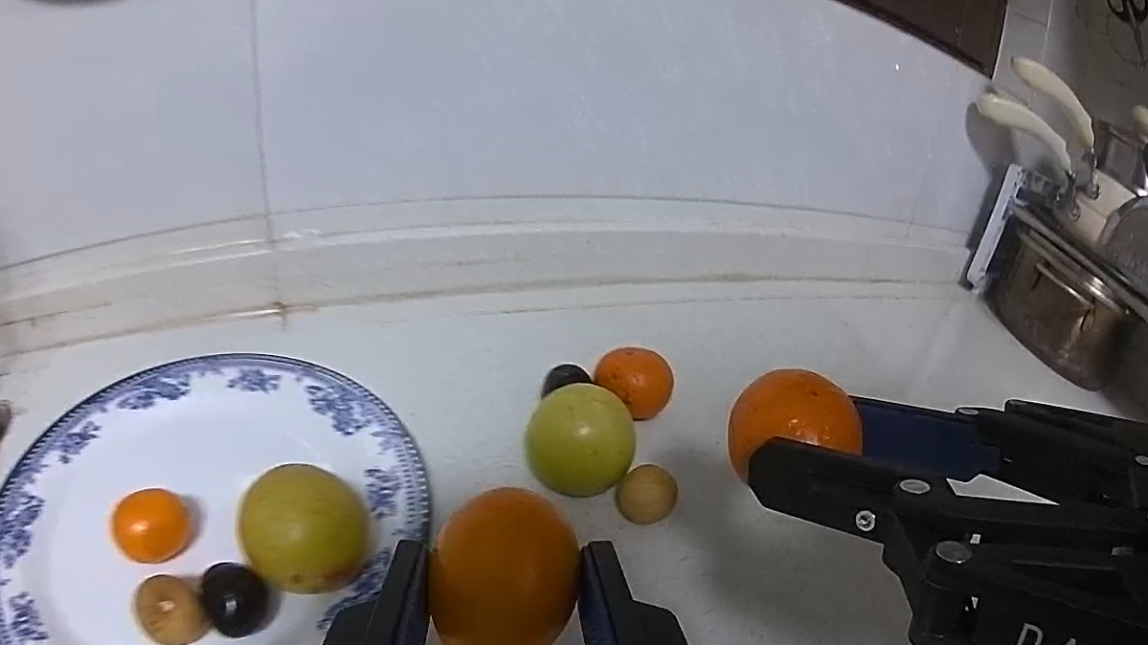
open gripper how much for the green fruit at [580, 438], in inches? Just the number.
1.9
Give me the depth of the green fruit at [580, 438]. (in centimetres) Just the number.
24.6
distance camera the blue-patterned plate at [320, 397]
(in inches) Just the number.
11.4
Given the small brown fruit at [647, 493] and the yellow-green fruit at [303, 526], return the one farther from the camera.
small brown fruit
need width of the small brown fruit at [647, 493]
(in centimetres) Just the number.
2.6
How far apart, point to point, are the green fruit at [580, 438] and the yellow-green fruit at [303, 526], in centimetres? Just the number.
11.8
